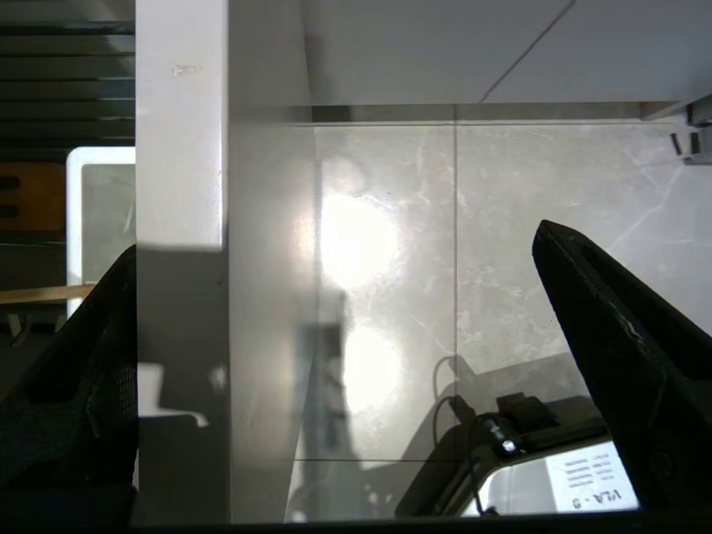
farther object (the surface at 558,399 | the surface at 552,458):
The surface at 558,399
the surface at 641,259 distance from viewpoint:
88.9 cm
range delta the surface at 411,269 minus the surface at 468,486:
21.4 cm
depth to the surface at 439,116:
86.9 cm
the surface at 345,328 camera range:
86.8 cm
